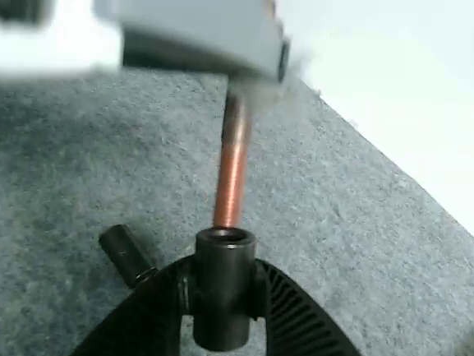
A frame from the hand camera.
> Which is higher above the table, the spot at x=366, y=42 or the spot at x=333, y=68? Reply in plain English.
The spot at x=366, y=42 is higher.
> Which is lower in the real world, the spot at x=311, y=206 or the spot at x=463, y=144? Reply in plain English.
It's the spot at x=311, y=206.
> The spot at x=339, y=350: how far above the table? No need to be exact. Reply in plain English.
Its height is 126 mm.
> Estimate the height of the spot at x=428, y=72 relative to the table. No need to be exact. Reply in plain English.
It's 96 mm up.
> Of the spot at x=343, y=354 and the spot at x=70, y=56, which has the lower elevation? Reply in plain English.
The spot at x=343, y=354 is lower.
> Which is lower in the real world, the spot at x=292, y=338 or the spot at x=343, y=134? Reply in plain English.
The spot at x=343, y=134 is lower.
